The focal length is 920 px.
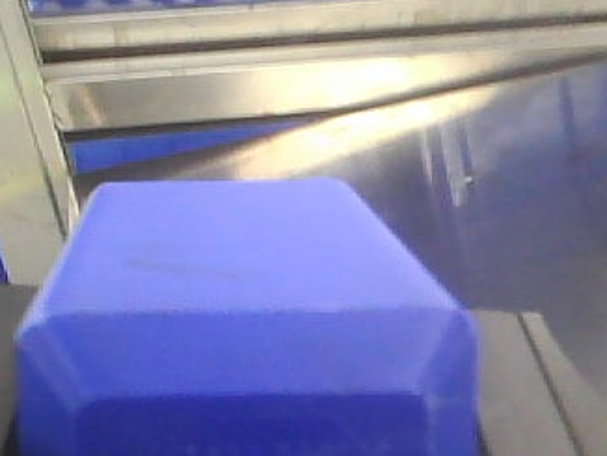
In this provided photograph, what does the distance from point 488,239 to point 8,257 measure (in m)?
0.333

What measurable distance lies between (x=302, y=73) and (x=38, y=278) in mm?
245

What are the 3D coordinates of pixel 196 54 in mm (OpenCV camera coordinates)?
(-76, -124, 649)

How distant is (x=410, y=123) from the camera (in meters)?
0.661

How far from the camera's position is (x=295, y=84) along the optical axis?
2.172 feet

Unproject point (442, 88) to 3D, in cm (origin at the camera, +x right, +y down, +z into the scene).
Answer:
(10.4, -10.6, 70.1)

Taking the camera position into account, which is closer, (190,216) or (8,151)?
(190,216)

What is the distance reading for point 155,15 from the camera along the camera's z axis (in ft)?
2.094

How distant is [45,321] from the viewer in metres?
0.075

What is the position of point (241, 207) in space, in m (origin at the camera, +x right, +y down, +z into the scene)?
(-0.007, -0.002, 0.103)

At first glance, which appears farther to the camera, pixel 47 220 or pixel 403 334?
pixel 47 220

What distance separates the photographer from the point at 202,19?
650 mm

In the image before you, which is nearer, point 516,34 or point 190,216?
point 190,216

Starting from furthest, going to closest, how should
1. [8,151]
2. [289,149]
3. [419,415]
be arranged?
[289,149] → [8,151] → [419,415]

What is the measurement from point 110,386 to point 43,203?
58.4 cm

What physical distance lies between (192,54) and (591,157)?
0.277m

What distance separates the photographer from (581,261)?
524 millimetres

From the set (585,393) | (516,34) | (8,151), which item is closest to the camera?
(585,393)

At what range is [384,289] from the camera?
0.270 ft

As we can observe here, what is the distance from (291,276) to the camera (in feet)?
0.278

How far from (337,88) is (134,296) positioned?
60.8 cm

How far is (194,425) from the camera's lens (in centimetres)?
7.4
